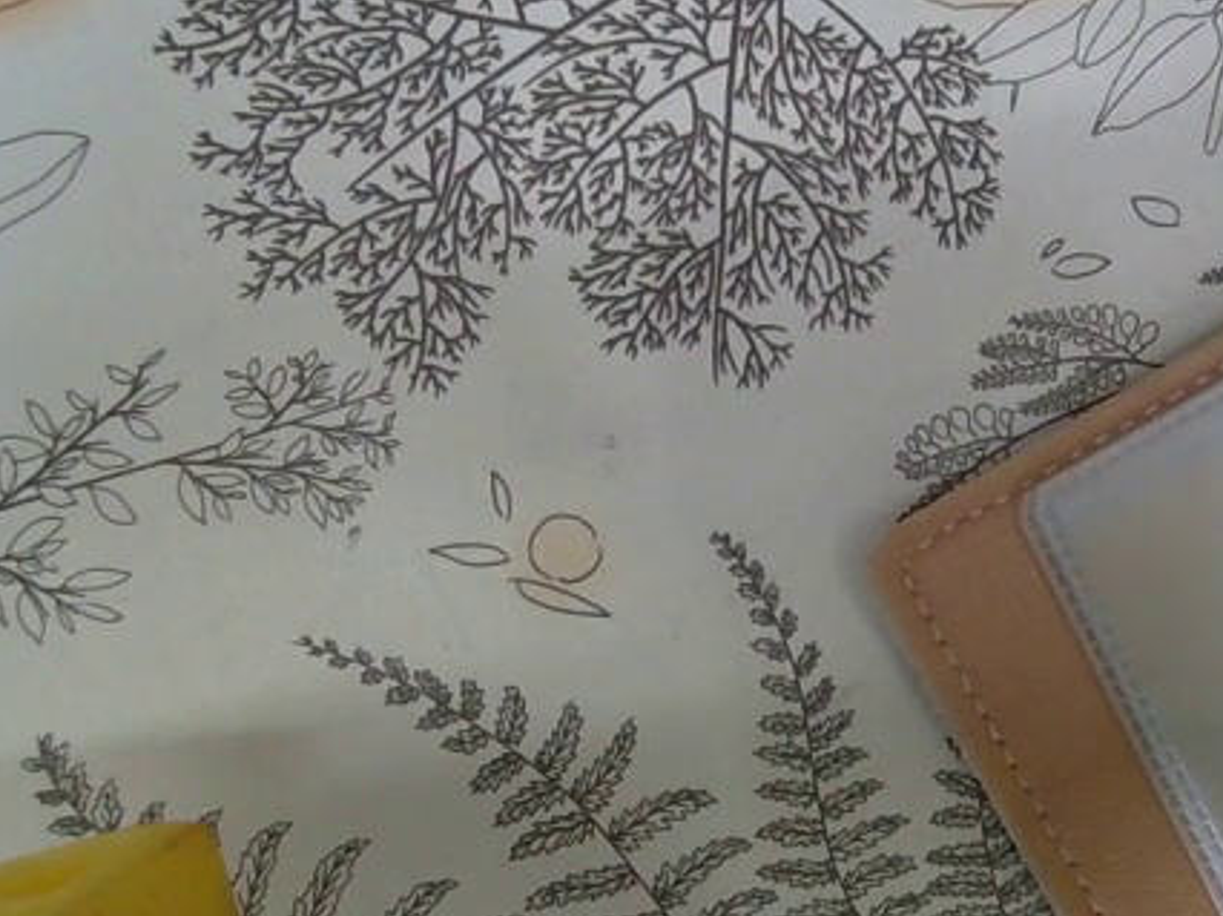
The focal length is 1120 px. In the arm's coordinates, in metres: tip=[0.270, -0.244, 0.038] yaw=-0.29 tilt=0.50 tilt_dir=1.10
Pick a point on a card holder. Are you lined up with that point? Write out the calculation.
Card holder: at (1144, 837)
Spot straight below the gripper: (761, 795)
Offset right in the picture ≈ 0.039 m
Offset up in the picture ≈ -0.006 m
Picture right, in the arm's axes = (cos(yaw), sin(yaw)) = (cos(-0.29), sin(-0.29)) = (0.958, -0.286)
Picture up, in the arm's axes = (-sin(yaw), cos(yaw)) = (0.286, 0.958)
Move = offset right × picture right + offset up × picture up = 0.039 × (0.958, -0.286) + (-0.006) × (0.286, 0.958) = (0.036, -0.017) m
Target = tip + move = (0.270, -0.244) + (0.036, -0.017) = (0.306, -0.261) m
Length of the move = √(0.036² + (-0.017)²) = 0.040 m
Lined up (within 0.02 m)? 0.040 ≥ 0.02, so no
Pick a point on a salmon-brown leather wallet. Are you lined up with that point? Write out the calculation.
Salmon-brown leather wallet: at (991, 636)
Spot straight below the gripper: (761, 795)
Offset right in the picture ≈ 0.023 m
Offset up in the picture ≈ 0.016 m
Picture right, in the arm's axes = (cos(yaw), sin(yaw)) = (cos(-0.29), sin(-0.29)) = (0.958, -0.286)
Picture up, in the arm's axes = (-sin(yaw), cos(yaw)) = (0.286, 0.958)
Move = offset right × picture right + offset up × picture up = 0.023 × (0.958, -0.286) + 0.016 × (0.286, 0.958) = (0.027, 0.009) m
Target = tip + move = (0.270, -0.244) + (0.027, 0.009) = (0.297, -0.235) m
Length of the move = √(0.027² + 0.009²) = 0.028 m
Lined up (within 0.02 m)? 0.028 ≥ 0.02, so no
